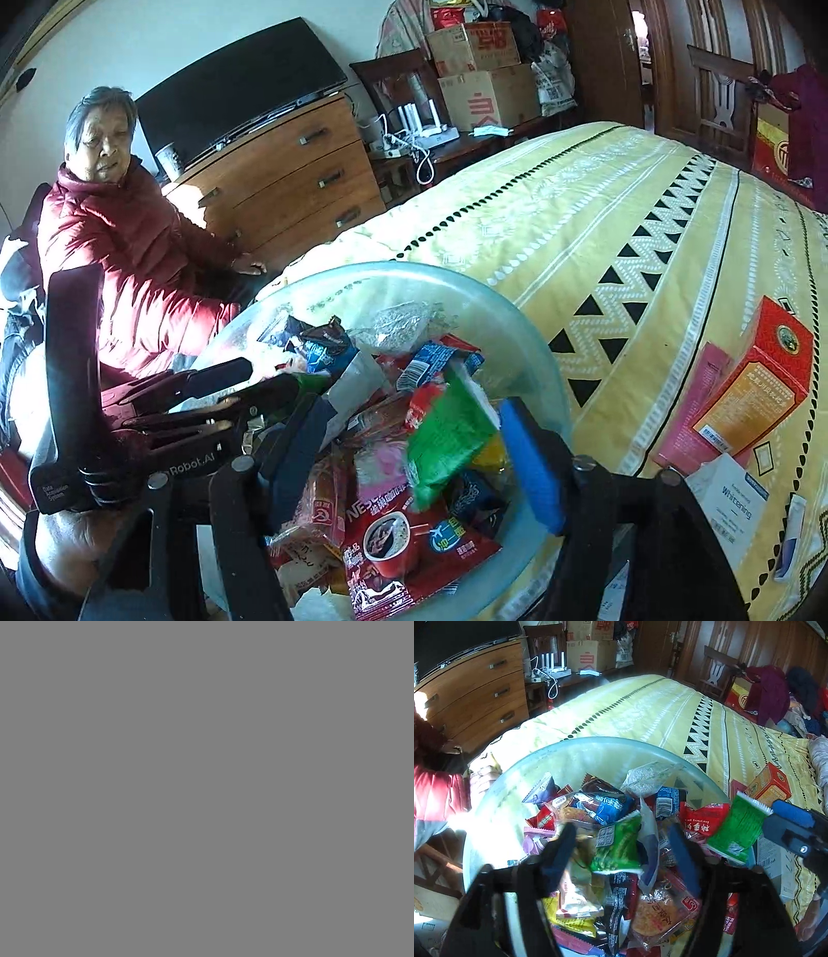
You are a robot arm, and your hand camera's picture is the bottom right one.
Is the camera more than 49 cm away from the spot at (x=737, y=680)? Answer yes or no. Yes.
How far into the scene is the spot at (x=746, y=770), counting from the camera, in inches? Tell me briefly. From where the picture was taken, the spot at (x=746, y=770) is about 19.7 in away.
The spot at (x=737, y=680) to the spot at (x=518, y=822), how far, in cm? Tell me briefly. Going straight from the spot at (x=737, y=680) to the spot at (x=518, y=822) covers 191.8 cm.
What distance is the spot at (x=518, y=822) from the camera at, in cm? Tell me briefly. The camera sees the spot at (x=518, y=822) at a depth of 21.9 cm.
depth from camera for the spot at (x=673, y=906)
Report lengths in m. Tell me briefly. The z-distance from the camera to the spot at (x=673, y=906) is 0.124 m.
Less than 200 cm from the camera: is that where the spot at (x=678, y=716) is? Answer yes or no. Yes.
